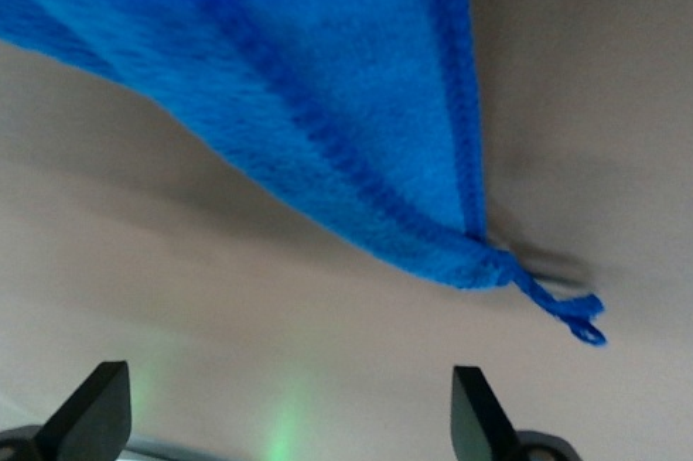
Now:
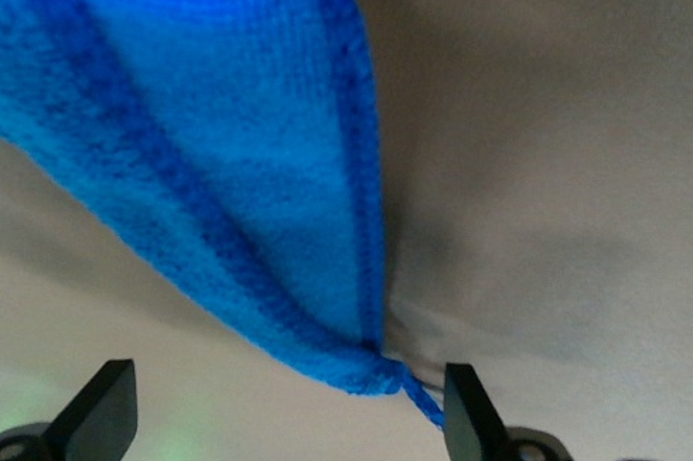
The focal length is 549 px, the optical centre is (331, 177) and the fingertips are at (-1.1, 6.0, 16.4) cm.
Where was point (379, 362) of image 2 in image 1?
[486, 252]
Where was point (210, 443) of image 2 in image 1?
[326, 371]
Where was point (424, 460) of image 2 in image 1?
[542, 361]
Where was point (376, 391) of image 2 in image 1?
[487, 283]
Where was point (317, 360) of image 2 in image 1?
[423, 251]
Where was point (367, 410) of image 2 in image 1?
[479, 309]
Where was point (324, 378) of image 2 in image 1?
[432, 273]
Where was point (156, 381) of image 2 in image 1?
[268, 315]
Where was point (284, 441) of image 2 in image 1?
[399, 357]
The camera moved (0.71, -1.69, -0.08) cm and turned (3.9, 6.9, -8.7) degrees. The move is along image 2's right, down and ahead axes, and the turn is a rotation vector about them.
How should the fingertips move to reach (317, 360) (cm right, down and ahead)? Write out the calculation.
Same point in image 1: (423, 251)
Lens distortion: small
With the camera's turn undone = (423, 251) rotated by (-3.9, -6.9, 8.7) degrees = (342, 296)
Disparity in y = 296 - 360 = -64 px
Pixels from centre = 296 - 177 = 119 px
Depth = (focal length * move down - pixels from centre * move ahead) / disparity = (549 * (-1.69) - 119 * (-0.08)) / (-64) = (-927.81 - (-9.52)) / (-64) = -918.29 / (-64) = 14.3 cm
Right of the camera = (x - centre x) * depth / focal length = (317 - 331) * 14.3 / 549 = -0.4 cm
Down from the camera = (y - centre y) * depth / focal length = (360 - 177) * 14.3 / 549 = 4.8 cm
From the fingertips = (right, down, depth) - fingertips = (-0.4, 4.8, 14.3) - (-1.1, 6.0, 16.4) = (0.7, -1.2, -2.1) cm
Would closing now pinch that exact spot? maybe
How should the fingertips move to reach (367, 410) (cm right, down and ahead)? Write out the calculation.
Same point in image 1: (479, 309)
Lens distortion: small
With the camera's turn undone = (479, 309) rotated by (-3.9, -6.9, 8.7) degrees = (388, 362)
Disparity in y = 362 - 410 = -48 px
Pixels from centre = 362 - 177 = 185 px
Depth = (focal length * move down - pixels from centre * move ahead) / disparity = (549 * (-1.69) - 185 * (-0.08)) / (-48) = (-927.81 - (-14.8)) / (-48) = -913.01 / (-48) = 19.0 cm
Right of the camera = (x - centre x) * depth / focal length = (367 - 331) * 19.0 / 549 = 1.2 cm
Down from the camera = (y - centre y) * depth / focal length = (410 - 177) * 19.0 / 549 = 8.1 cm
From the fingertips = (right, down, depth) - fingertips = (1.2, 8.1, 19.0) - (-1.1, 6.0, 16.4) = (2.3, 2.1, 2.6) cm
Would closing now pinch that exact spot? no
